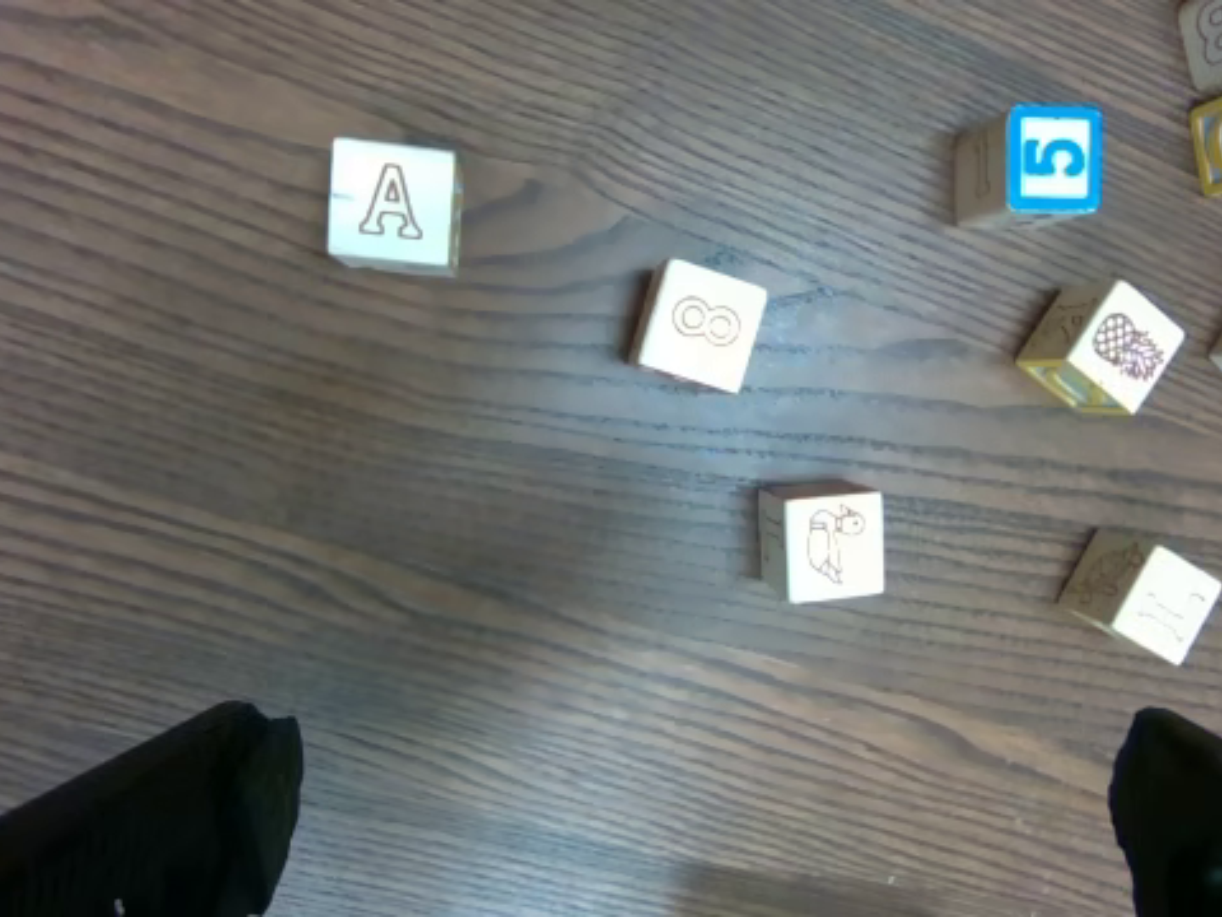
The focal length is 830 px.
If the white cube @ [395, 182] were turned to face the blue-edged cube @ [1034, 154], would it be facing to the right or left in the photo? Return JSON.
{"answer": "right"}

Tracing a straight line with your finger from the white cube @ [395, 182] toward the blue-edged cube @ [1034, 154], do you move left or right? Return JSON.
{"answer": "right"}

